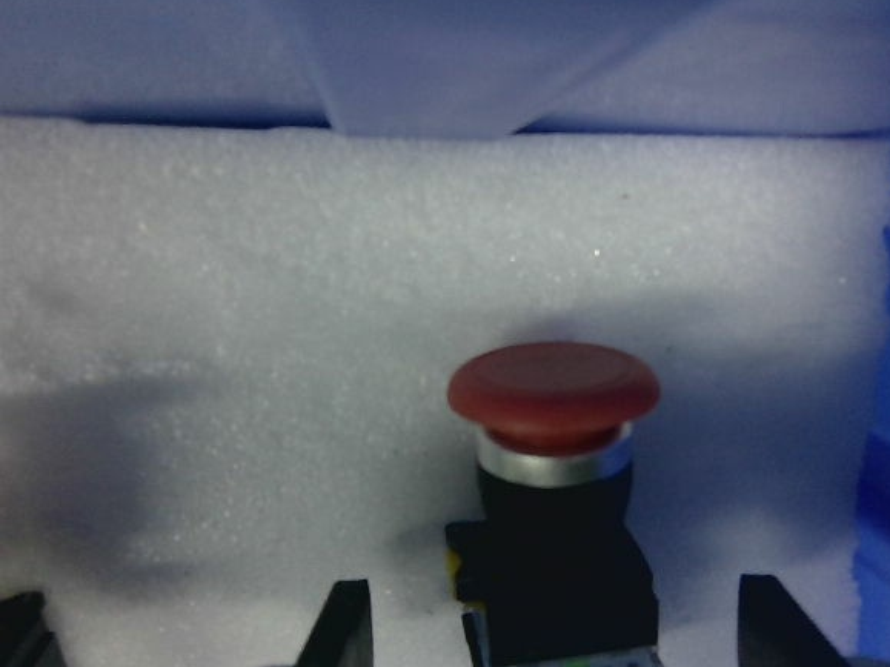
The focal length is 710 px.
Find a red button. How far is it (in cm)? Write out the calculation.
Pixel: (544, 397)
Endpoints: (449, 399), (657, 399)
Size in pixels = 657 − 449 = 208 px
Physical size ≈ 4.0 cm
Distance from the camera = focal length × physical size / size in pixels = 710 × 4.0 / 208 = 13.7 cm
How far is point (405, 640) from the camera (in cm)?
16.5
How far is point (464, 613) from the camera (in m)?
0.15
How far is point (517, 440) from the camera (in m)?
0.14
